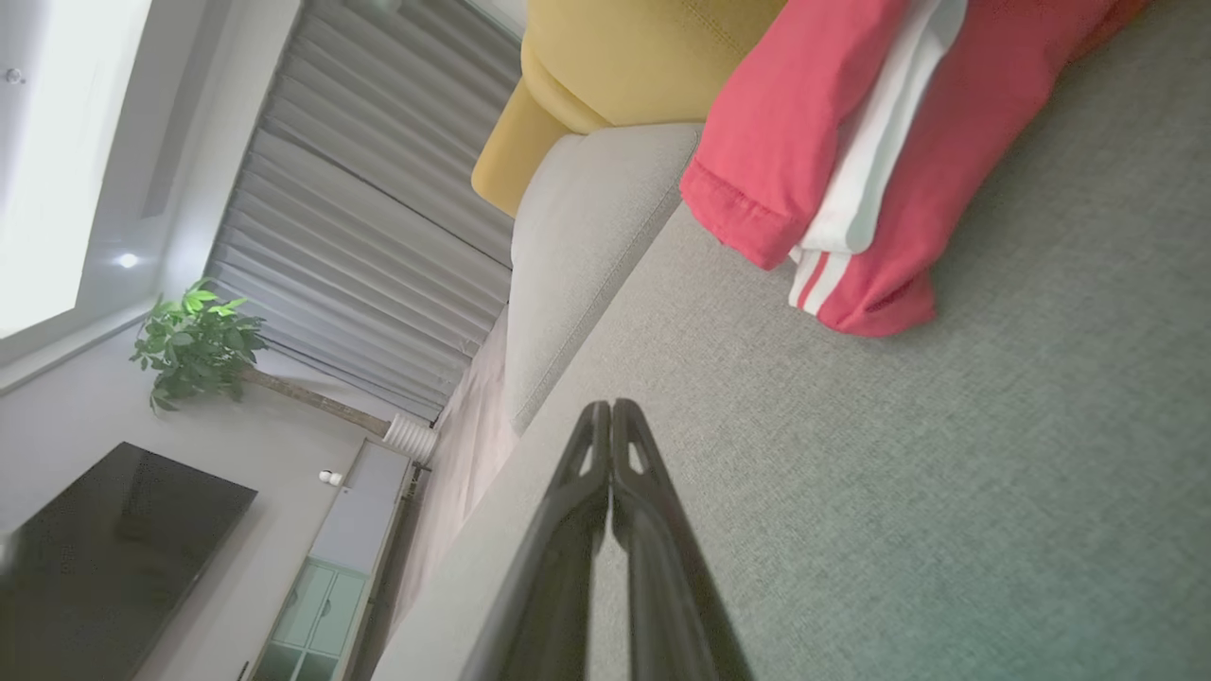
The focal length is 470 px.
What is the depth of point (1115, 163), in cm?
13.0
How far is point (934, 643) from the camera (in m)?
0.122
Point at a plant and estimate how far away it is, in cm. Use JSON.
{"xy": [200, 339], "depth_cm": 288.2}
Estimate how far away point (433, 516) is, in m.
2.555
